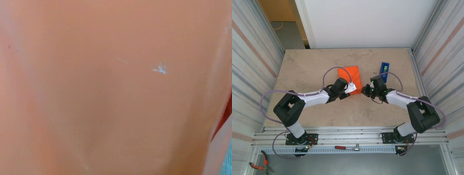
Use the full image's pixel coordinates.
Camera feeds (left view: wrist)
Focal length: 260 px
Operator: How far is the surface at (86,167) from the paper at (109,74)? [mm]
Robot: 28 millimetres
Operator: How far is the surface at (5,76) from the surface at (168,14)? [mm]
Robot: 73 millimetres
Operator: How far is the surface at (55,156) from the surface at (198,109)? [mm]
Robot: 47 millimetres
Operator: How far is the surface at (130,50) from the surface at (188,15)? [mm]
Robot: 19 millimetres
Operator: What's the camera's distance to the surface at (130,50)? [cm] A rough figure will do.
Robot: 8 centimetres
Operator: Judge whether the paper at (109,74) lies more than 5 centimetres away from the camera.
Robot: Yep
